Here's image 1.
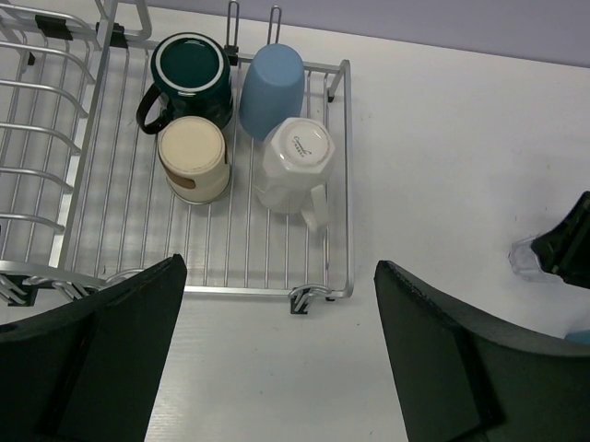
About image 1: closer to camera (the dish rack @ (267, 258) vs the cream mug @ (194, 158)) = The cream mug.
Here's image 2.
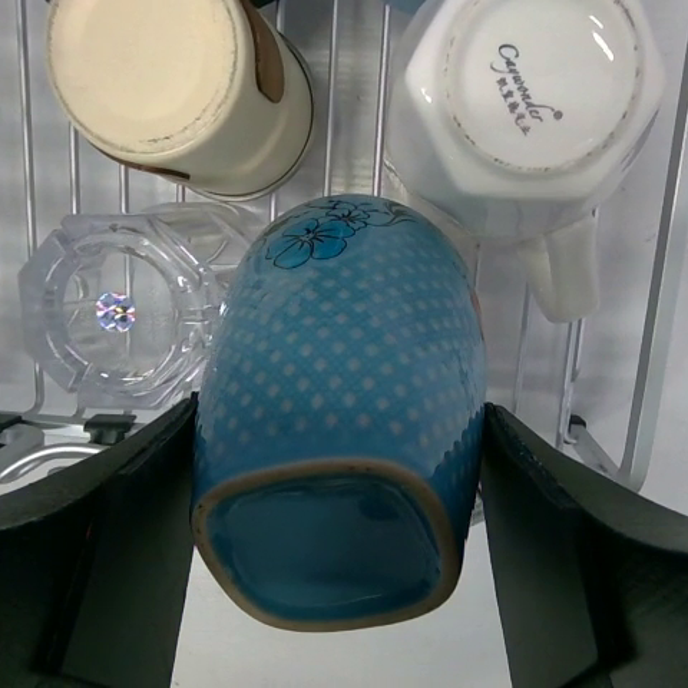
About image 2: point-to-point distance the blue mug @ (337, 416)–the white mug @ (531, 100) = 4 inches.
